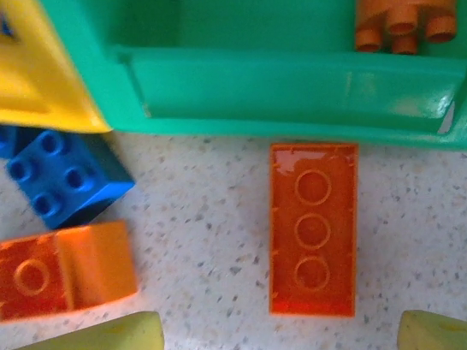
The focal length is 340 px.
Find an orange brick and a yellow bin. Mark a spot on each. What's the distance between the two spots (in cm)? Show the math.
Orange brick: pixel (406, 21), depth ≈ 9.7 cm
Yellow bin: pixel (34, 73), depth ≈ 9.5 cm
Difference in the image plane ≈ 10.9 cm
Depth difference = 9.7 - 9.5 = 0.2 cm
Distance = sqrt(difference in the image plane^2 + depth difference^2) = sqrt(10.9^2 + 0.2^2) = 10.9 cm
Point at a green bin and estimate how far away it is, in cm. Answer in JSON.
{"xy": [291, 90], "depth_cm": 9.3}
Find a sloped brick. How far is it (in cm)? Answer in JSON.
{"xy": [64, 269], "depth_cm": 12.3}
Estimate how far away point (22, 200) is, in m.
0.15
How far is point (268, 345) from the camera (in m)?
0.14
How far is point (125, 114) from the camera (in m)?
0.10
